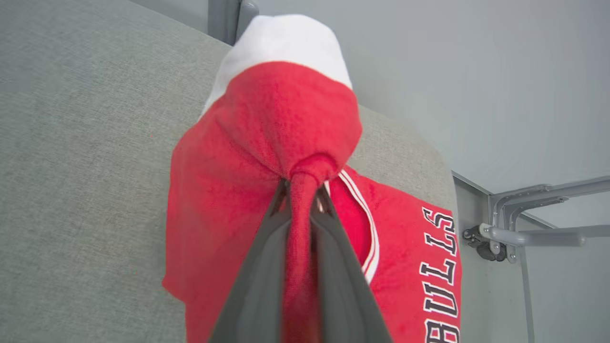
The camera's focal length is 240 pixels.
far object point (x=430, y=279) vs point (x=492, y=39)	point (x=492, y=39)
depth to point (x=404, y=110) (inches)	24.0
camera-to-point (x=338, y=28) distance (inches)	18.4
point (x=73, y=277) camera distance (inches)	6.0
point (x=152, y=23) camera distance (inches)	10.1
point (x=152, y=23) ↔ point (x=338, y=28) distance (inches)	13.4
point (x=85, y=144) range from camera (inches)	7.1
